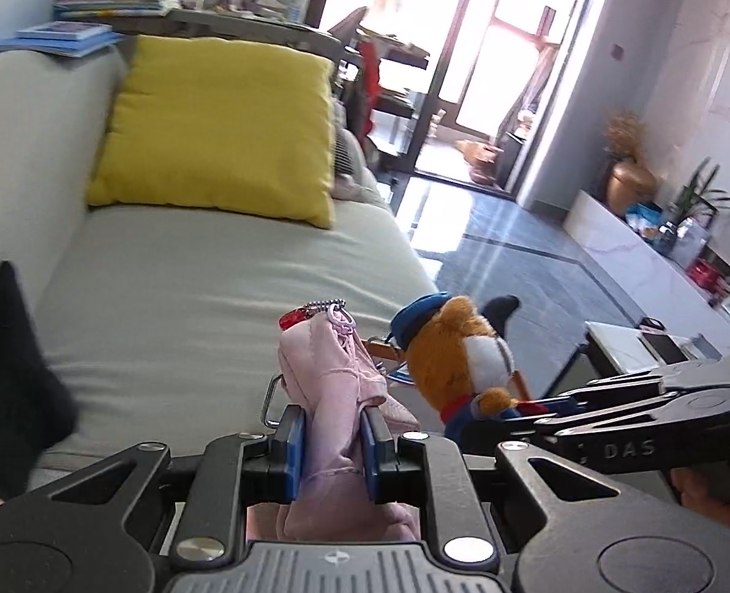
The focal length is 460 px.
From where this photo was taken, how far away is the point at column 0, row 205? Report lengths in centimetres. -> approximately 39.1 centimetres
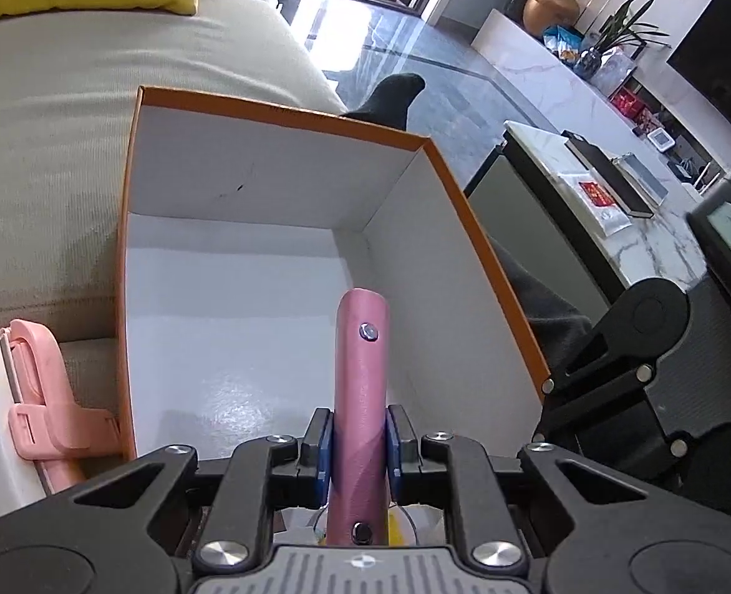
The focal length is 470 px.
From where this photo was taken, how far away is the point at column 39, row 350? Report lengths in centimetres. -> approximately 20.5 centimetres
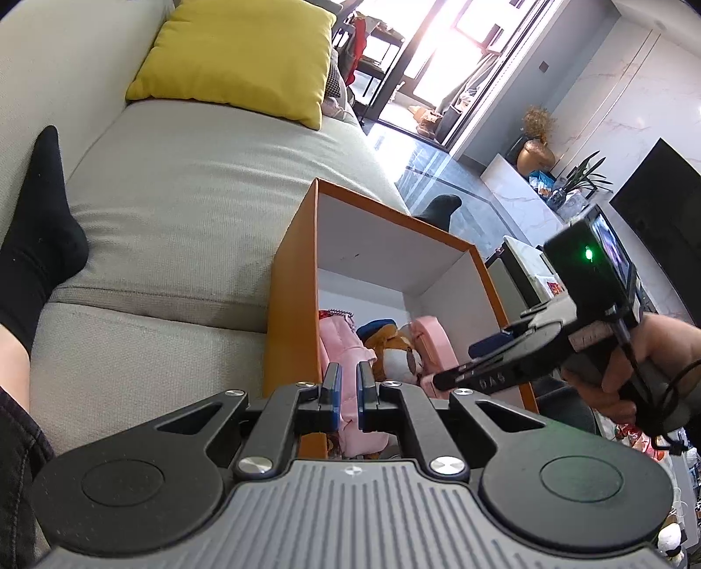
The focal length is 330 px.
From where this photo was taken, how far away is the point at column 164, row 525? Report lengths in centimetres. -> approximately 3.8 centimetres
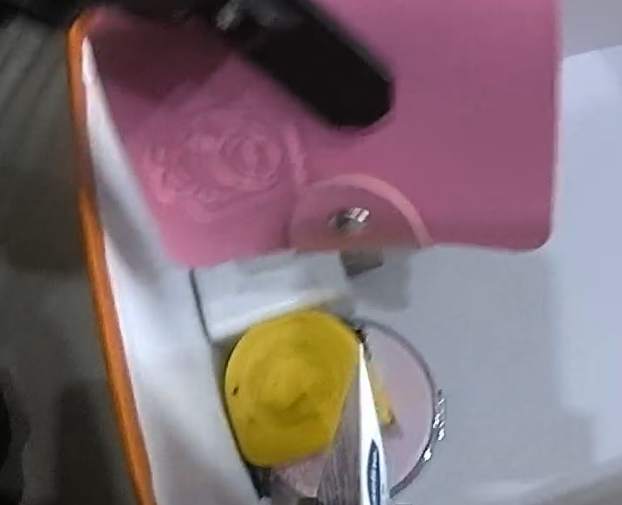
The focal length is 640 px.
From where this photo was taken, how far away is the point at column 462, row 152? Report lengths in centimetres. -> approximately 14.8 centimetres
